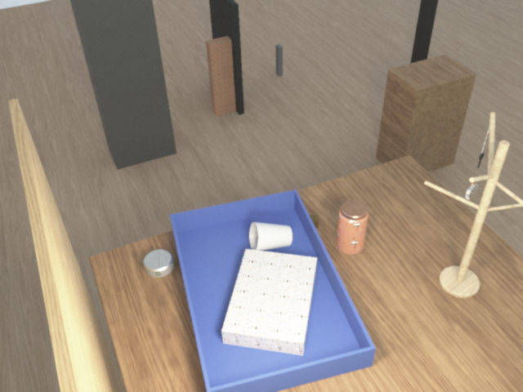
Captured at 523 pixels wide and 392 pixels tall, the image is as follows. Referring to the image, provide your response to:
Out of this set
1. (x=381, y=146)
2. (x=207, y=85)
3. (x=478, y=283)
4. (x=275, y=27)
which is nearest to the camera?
(x=478, y=283)

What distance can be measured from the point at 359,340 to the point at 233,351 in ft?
1.032

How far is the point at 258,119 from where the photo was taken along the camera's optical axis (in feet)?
11.578

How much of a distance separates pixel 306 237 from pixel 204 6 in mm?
3876

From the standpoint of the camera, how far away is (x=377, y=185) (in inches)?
71.97

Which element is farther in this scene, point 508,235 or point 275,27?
point 275,27

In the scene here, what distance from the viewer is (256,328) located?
4.377 ft

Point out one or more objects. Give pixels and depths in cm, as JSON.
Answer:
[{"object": "can", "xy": [158, 263], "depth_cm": 154.1}, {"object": "jar", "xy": [352, 226], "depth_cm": 151.4}]

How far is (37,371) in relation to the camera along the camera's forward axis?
2.175 meters

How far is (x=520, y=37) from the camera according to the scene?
14.238 feet

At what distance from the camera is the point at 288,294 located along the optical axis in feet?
4.632

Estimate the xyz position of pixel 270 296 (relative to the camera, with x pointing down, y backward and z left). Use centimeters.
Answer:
(26.2, -140.7, -2.4)

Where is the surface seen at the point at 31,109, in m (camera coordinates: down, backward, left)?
(-0.595, -3.702, 1.573)

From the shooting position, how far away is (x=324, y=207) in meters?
1.752

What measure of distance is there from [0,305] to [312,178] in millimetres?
1696

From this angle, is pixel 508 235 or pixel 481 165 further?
pixel 481 165

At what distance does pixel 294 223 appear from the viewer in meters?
1.692

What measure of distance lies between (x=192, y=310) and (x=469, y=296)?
74.2 centimetres
